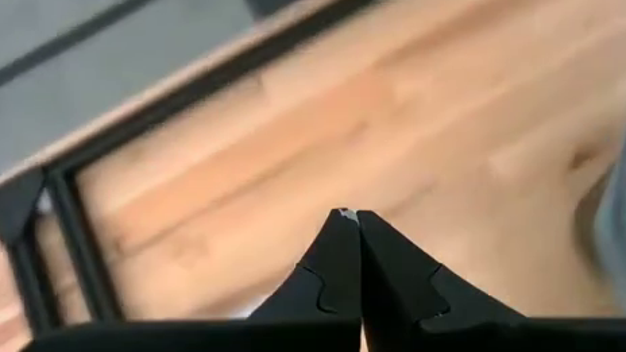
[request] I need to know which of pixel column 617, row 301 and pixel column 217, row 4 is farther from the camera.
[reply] pixel column 217, row 4
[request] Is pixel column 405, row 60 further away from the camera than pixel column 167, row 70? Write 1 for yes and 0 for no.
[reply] 0
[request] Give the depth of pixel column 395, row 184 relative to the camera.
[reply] 38.9 cm
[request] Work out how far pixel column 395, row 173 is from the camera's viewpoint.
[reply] 39.1 cm
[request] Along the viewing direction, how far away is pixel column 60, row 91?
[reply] 147.7 cm
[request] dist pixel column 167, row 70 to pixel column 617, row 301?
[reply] 137.5 cm
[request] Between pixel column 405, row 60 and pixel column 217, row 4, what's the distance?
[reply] 121.5 cm
